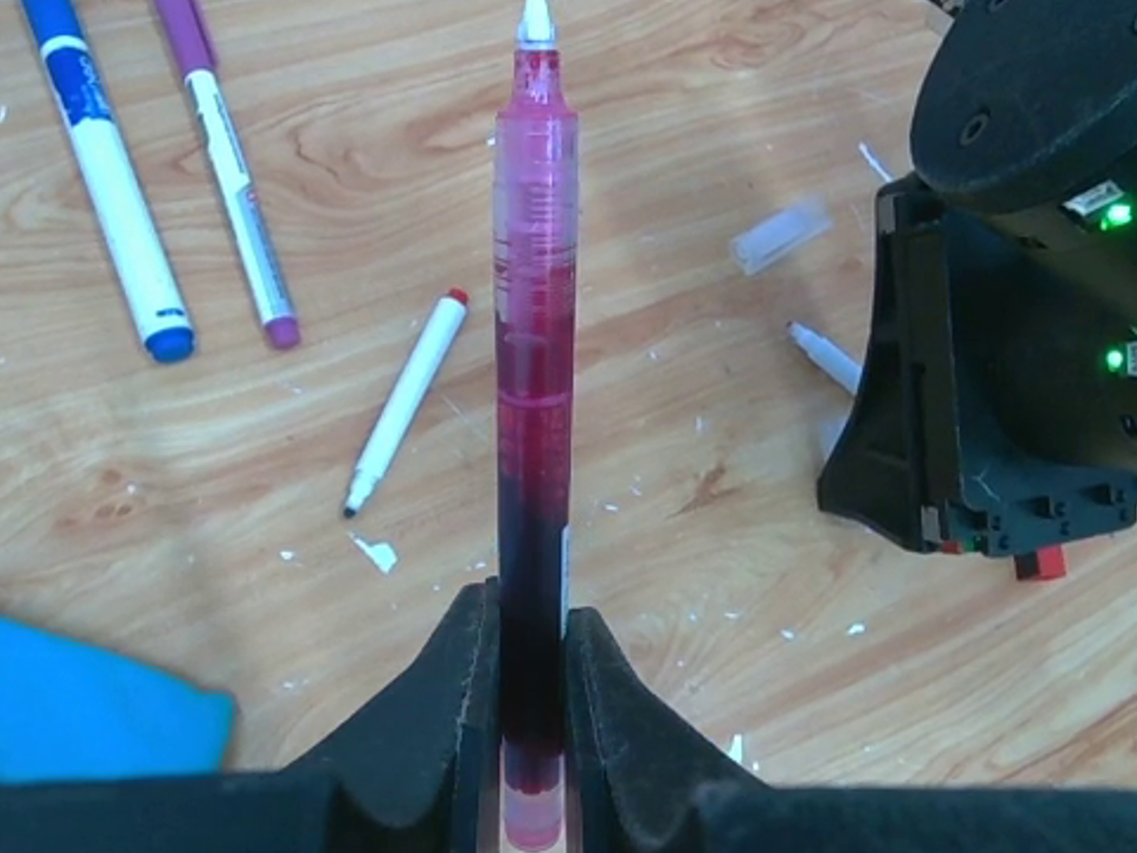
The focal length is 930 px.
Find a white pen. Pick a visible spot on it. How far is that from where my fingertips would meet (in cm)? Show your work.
Where the fingertips would meet: at (535, 619), depth ≈ 14.9 cm
White pen: at (444, 323), depth ≈ 30.8 cm
Forward = object depth − fingertip depth = 30.8 − 14.9 = 15.9 cm
Right of the fingertips ≈ -3.1 cm
Down from the fingertips ≈ -7.8 cm
Distance = √(forward² + right² + down²) = √(15.9² + (-3.1)² + (-7.8)²) = 18.0 cm
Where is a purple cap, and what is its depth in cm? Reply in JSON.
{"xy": [176, 3], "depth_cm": 31.2}
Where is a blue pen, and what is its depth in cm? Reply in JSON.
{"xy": [143, 271], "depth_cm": 28.5}
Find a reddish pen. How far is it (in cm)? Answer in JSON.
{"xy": [534, 133], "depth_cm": 9.8}
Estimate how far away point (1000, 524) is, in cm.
23.3
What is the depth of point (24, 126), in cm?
30.2
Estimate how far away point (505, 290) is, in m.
0.107
